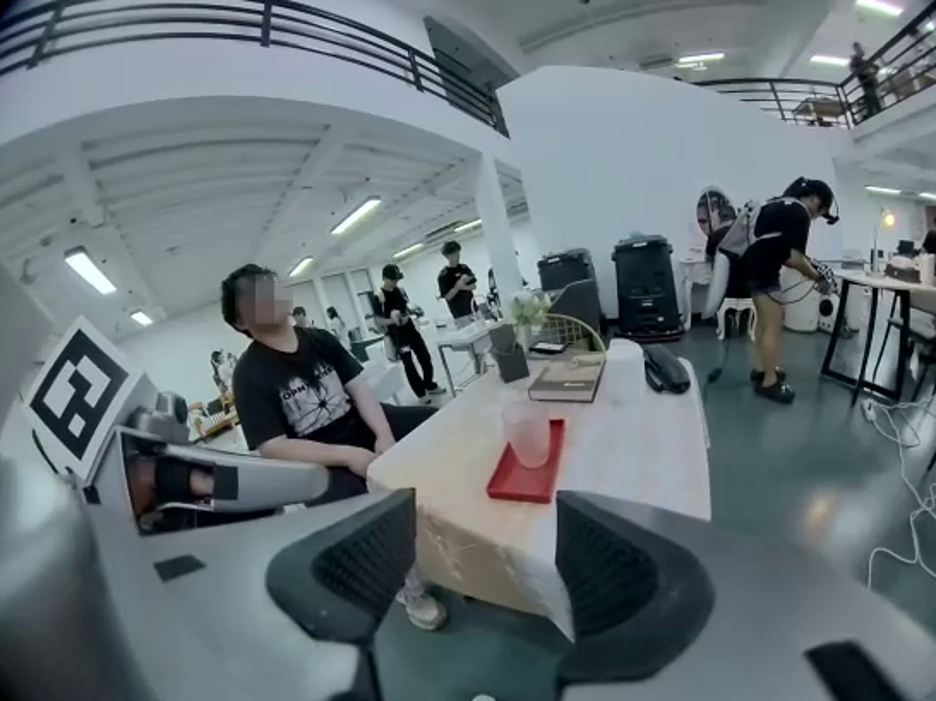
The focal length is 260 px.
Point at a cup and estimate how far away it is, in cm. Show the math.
Location: (528, 432)
Edges: (504, 433), (549, 433)
Span in pixels = 549 - 504 = 45 px
True span: about 7.4 cm
Distance from the camera = focal length * true span / span in pixels = 260 * 7.4 / 45 = 42.8 cm
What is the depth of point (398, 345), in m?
2.857
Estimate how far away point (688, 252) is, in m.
2.434
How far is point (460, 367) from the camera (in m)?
3.646
